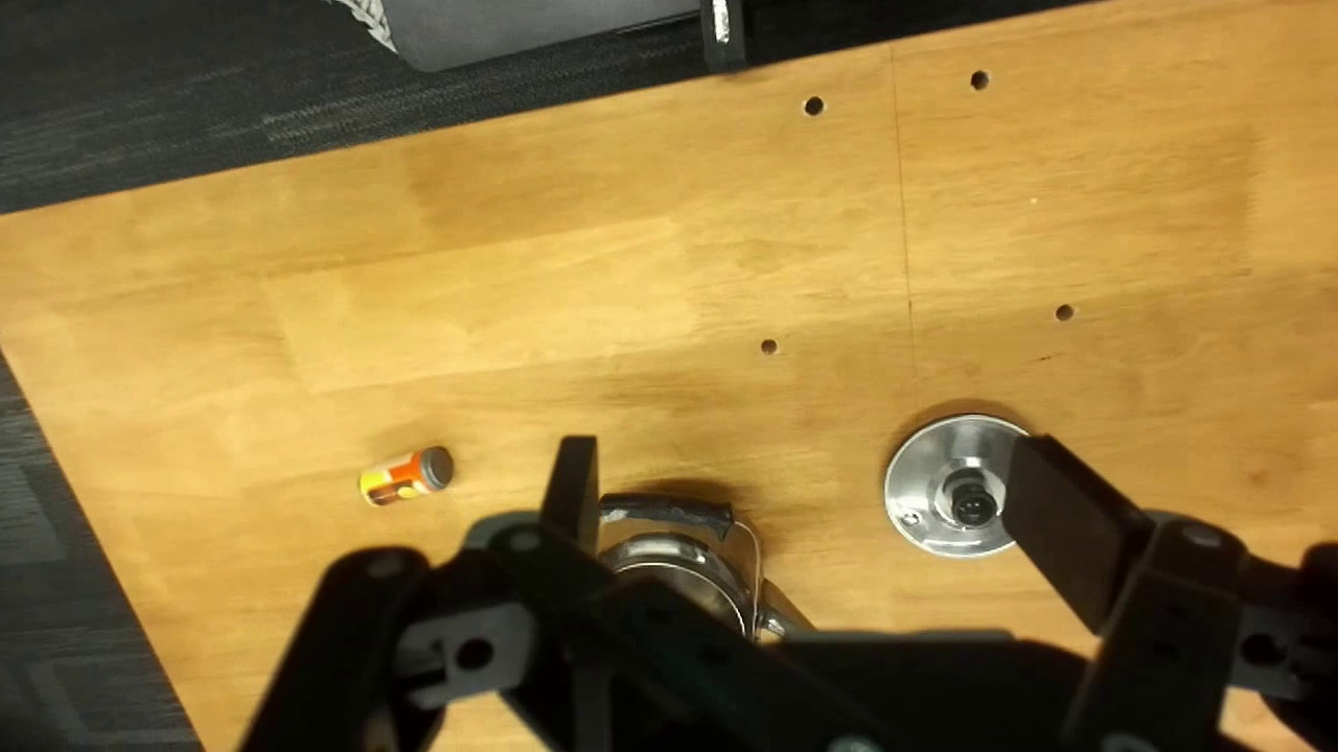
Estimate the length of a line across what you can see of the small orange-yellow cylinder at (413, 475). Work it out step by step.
True size ≈ 6.2 cm
Endpoints: (362, 494), (452, 462)
Apparent size = √((452 - 362)² + (494 - 462)²) = 96 px
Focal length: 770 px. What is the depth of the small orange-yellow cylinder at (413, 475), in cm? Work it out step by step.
Depth = focal length × true size / apparent size = 770 × 6.2 / 96 = 49.7 cm
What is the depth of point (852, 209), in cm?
41.3
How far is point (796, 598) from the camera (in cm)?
50.7
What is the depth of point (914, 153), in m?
0.398
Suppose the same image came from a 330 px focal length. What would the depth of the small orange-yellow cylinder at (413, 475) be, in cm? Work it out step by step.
Depth = focal length × true size / apparent size = 330 × 6.2 / 96 = 21.3 cm
